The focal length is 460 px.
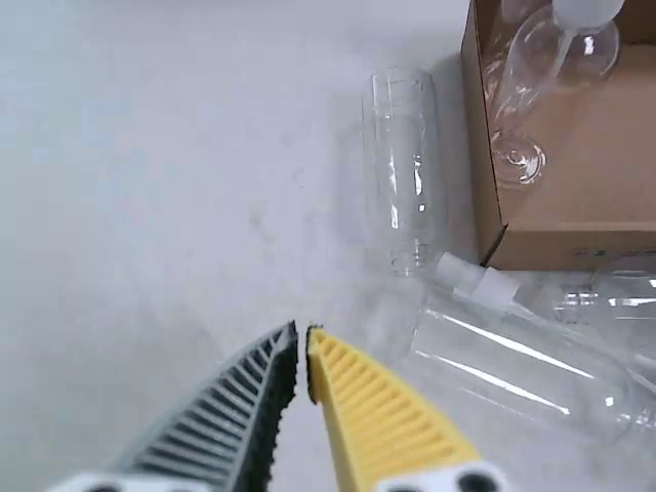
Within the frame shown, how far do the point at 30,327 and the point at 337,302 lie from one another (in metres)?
0.164

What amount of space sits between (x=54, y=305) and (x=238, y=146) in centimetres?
13.4

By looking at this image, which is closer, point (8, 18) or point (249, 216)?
point (249, 216)

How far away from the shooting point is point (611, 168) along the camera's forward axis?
24.9 centimetres

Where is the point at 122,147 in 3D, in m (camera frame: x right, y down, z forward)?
(-0.126, -0.060, 0.283)

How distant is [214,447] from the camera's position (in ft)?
0.278

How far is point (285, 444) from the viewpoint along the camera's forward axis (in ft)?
0.710

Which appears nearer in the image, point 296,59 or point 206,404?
point 206,404

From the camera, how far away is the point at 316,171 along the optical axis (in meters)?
0.266

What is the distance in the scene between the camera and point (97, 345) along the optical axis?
0.240 m

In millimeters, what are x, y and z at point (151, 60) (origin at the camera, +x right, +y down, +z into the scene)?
(-117, -122, 305)

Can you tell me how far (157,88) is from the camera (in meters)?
0.296

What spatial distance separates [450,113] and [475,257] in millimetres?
89

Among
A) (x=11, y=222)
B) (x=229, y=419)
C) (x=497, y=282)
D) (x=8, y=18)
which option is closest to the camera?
(x=229, y=419)

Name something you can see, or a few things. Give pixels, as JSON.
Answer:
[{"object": "clear plastic bottle", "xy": [402, 169]}]

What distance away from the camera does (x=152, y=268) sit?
253mm

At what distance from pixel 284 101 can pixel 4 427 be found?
0.757ft

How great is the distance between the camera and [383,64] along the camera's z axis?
28.8 centimetres
